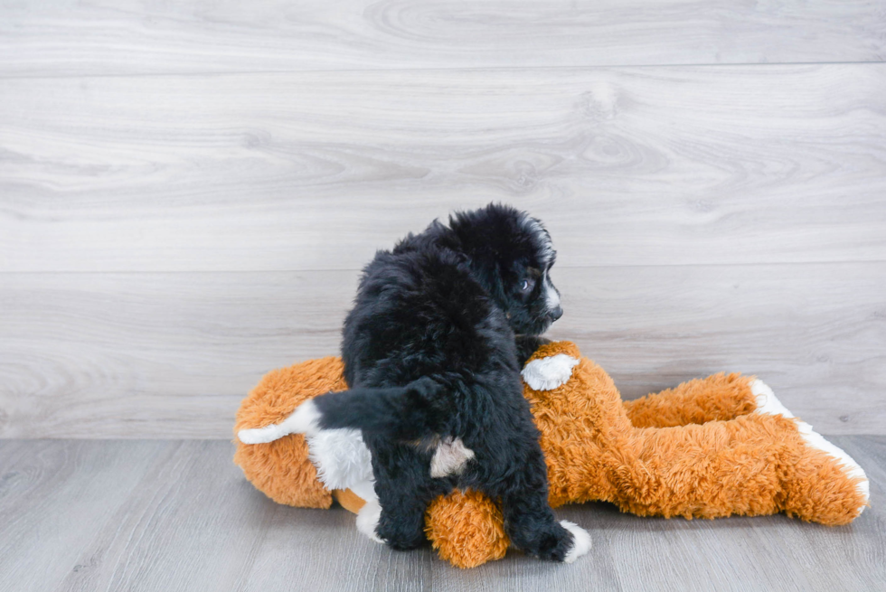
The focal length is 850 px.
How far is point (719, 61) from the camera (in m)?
0.88
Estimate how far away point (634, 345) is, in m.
0.95
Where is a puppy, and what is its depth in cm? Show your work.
Location: (443, 380)
Edge pixels: (421, 543), (467, 212)
Size in the image = √((467 - 421)² + (543 - 212)²) = 334 px
Physical size ≈ 27.4 cm
Distance = focal length · physical size / size in the image = 850 · 27.4 / 334 = 69.7 cm
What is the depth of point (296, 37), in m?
0.89
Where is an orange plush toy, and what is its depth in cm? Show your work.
Location: (582, 455)
Edge pixels: (239, 446), (862, 473)
Size in the image = √((862 - 239)² + (473 - 446)²) = 624 px
Physical size ≈ 58.3 cm
Distance = focal length · physical size / size in the image = 850 · 58.3 / 624 = 79.4 cm
